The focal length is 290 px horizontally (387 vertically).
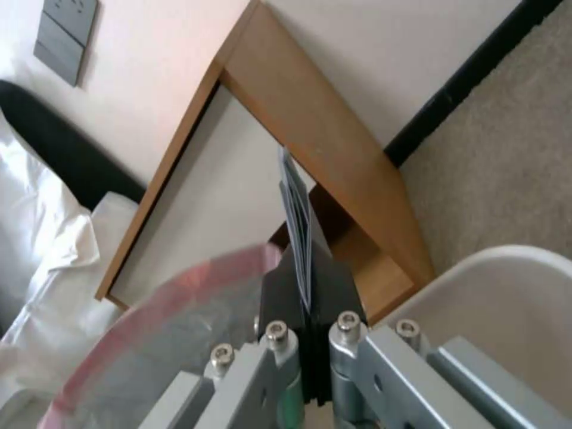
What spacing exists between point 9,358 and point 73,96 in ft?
1.594

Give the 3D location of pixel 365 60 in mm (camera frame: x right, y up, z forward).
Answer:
(166, 248, 611)

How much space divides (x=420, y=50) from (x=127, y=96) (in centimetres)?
65.6

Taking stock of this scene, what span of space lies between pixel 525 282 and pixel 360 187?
0.319 meters

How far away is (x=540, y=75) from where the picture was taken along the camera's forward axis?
1.715ft

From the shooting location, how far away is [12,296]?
1.914ft

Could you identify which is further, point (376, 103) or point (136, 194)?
point (136, 194)

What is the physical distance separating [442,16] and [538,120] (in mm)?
223

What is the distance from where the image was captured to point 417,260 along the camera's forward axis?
513 mm

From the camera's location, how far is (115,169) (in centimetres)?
74.7

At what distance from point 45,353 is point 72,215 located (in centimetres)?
24.2

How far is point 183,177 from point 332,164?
209mm

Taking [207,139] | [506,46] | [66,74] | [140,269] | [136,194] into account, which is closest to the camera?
[207,139]

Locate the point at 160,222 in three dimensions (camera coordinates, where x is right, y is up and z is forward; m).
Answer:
(-0.176, -0.006, 0.400)

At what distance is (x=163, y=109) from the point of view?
0.685 meters

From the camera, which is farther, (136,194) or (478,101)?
(136,194)

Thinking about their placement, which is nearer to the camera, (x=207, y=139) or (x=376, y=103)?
(x=207, y=139)

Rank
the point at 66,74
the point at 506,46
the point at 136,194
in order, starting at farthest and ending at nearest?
the point at 136,194
the point at 66,74
the point at 506,46

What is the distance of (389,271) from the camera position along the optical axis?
48.5cm

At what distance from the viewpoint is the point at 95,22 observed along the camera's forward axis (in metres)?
0.601

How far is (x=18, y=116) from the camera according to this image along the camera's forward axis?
657 mm

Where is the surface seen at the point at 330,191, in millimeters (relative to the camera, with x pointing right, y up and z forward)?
(60, 26, 397)

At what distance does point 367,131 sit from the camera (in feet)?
2.251
